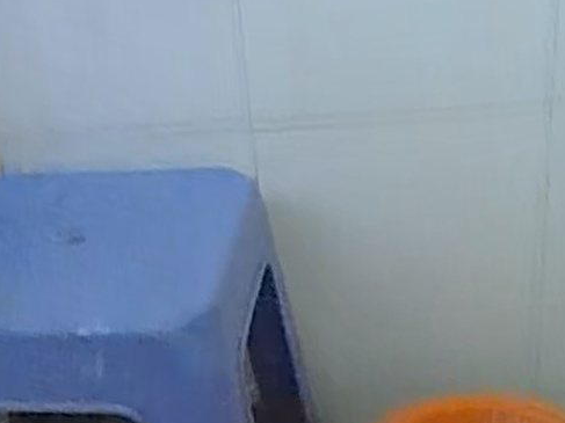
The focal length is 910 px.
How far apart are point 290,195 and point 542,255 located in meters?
0.29

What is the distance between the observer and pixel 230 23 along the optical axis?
81.7 cm

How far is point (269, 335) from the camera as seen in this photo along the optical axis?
0.82 m

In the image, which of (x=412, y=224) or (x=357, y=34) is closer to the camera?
(x=357, y=34)

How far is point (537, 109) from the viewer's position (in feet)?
2.71

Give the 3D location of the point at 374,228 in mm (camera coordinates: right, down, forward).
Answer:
(104, 20, 1021)

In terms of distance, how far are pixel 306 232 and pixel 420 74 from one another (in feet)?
0.98

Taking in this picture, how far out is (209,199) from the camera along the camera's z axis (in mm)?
806

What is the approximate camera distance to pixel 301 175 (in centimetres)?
101.5

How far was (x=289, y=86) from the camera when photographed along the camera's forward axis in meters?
0.98

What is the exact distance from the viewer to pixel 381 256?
1.02 metres

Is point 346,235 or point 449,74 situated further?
point 346,235

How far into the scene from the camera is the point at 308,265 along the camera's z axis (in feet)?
3.56

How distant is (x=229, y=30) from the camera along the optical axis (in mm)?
819

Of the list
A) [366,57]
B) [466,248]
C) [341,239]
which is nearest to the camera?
[366,57]

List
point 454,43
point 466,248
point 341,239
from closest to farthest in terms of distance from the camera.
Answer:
point 454,43 → point 466,248 → point 341,239

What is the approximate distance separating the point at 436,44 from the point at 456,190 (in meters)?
0.19

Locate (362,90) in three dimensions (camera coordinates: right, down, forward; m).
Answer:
(0.079, -0.119, 0.900)

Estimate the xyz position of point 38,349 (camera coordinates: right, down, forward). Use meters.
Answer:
(-0.169, 0.096, 0.626)

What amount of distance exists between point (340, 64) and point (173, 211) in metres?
0.23

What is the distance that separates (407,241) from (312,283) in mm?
152

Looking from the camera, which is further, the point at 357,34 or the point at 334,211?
the point at 334,211

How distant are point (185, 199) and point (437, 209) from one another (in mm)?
284
